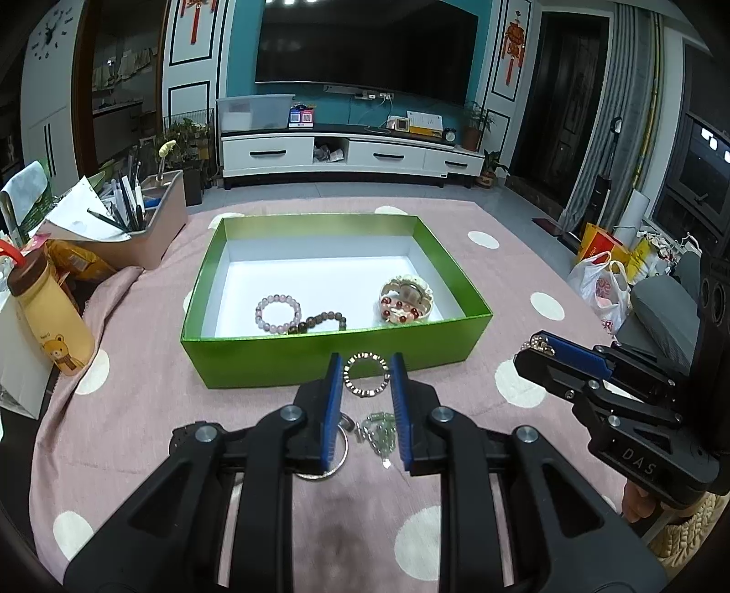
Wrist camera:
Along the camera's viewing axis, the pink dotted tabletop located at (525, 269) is 47 centimeters out.
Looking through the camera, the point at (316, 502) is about 17 centimeters away.
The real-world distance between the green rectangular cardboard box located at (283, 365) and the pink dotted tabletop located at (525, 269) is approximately 46 centimeters.
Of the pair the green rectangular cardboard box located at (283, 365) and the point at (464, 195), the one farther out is the point at (464, 195).
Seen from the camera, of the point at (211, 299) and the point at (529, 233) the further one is the point at (529, 233).
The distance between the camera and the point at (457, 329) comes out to 24 centimeters.
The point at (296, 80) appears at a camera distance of 148 centimeters.
